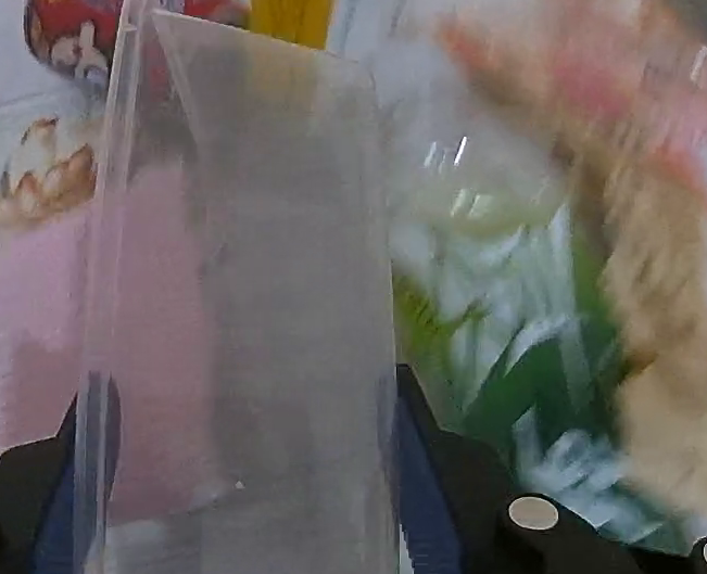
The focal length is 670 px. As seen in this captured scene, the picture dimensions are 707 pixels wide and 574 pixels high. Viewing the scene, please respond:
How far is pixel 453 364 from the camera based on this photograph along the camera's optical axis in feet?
0.593

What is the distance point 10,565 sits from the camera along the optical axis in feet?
0.224

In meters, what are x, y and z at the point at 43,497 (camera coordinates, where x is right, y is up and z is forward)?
(-0.040, -0.029, 0.079)

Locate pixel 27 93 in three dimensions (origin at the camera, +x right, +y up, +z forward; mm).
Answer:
(-166, 98, 302)

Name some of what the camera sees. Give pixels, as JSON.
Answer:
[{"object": "clear plastic container", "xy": [249, 337]}]

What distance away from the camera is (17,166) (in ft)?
0.921

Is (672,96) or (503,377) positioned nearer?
(503,377)

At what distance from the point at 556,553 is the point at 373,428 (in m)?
0.047

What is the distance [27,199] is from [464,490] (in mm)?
253

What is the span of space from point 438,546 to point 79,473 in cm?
5.2

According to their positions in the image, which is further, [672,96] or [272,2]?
[672,96]

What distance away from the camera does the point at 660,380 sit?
0.178 m

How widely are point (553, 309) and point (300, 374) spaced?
9.4 centimetres

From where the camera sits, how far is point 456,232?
196 mm

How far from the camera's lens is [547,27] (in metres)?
0.323

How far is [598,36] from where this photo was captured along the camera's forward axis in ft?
1.046

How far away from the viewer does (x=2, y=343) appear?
236mm

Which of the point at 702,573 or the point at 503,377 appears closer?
the point at 702,573
